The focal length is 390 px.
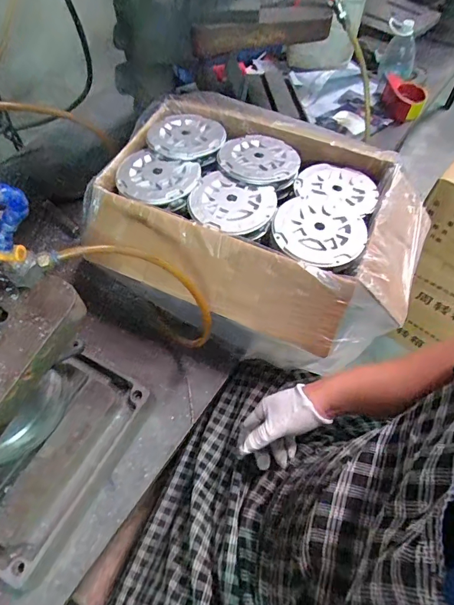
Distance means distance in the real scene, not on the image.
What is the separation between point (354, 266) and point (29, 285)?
1.348 ft

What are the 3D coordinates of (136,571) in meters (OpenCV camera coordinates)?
(-0.141, 0.418, 0.614)

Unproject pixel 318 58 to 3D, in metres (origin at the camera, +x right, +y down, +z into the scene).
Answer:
(0.237, -0.631, 1.021)

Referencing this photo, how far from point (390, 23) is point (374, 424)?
1.258 m

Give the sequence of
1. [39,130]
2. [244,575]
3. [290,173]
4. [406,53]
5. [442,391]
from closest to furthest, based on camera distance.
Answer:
[442,391]
[244,575]
[290,173]
[39,130]
[406,53]

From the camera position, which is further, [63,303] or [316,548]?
[63,303]

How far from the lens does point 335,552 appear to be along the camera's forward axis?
30.9 cm

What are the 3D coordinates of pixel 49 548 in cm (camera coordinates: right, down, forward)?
(-23.9, 33.1, 53.2)

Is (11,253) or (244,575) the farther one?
(244,575)

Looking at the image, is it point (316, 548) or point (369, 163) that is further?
point (369, 163)

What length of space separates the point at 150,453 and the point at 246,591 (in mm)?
241

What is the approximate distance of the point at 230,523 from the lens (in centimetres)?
51.6

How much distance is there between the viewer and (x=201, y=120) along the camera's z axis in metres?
0.726

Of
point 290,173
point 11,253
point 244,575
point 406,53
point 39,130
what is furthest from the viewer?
point 406,53

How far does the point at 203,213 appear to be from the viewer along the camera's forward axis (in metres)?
0.612

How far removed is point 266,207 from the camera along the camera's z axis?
61.7cm

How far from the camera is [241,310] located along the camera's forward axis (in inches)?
23.66

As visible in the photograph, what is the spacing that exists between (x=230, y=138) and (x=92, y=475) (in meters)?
0.588

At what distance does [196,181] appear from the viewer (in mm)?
653

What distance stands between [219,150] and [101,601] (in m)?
0.882

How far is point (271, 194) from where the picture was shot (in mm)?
632

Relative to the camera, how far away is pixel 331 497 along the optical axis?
0.334 metres

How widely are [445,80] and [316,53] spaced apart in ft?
2.627
